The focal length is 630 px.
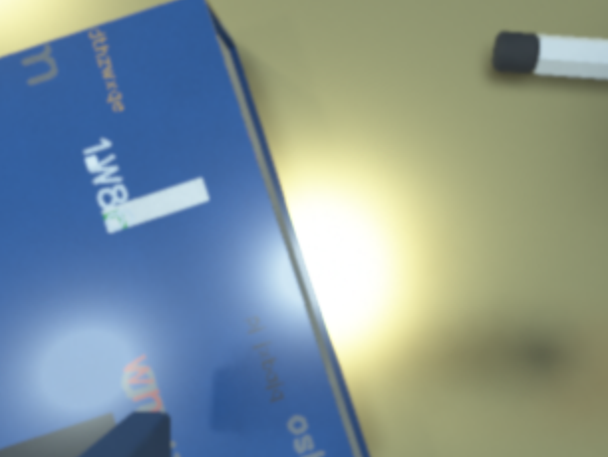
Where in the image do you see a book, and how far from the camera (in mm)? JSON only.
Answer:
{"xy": [38, 322], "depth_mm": 133}

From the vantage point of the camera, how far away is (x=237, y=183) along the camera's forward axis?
0.129 metres

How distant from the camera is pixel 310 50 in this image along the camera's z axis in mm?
161

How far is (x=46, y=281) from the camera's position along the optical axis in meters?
0.133

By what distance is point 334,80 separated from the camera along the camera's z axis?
0.160m

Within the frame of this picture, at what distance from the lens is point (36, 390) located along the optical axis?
0.132m

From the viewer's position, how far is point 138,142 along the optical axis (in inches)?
5.20

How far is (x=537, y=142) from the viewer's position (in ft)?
0.503
